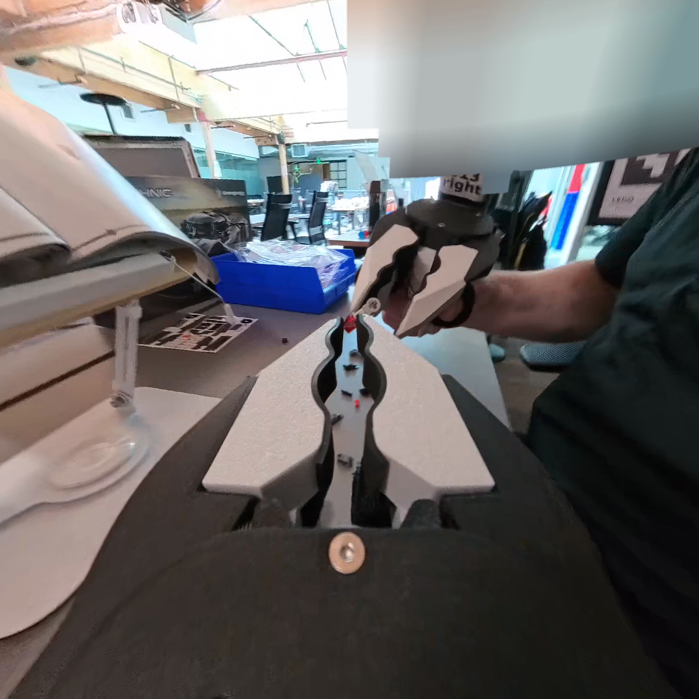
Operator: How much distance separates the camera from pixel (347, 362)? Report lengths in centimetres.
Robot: 44.8 centimetres
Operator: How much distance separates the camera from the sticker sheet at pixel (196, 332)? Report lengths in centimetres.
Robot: 54.7 centimetres
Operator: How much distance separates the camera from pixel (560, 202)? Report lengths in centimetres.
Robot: 391.6 centimetres
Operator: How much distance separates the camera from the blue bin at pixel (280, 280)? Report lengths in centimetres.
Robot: 60.5 centimetres
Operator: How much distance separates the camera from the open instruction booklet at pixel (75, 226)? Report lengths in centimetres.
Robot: 20.5 centimetres
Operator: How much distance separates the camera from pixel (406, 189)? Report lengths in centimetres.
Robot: 320.4 centimetres
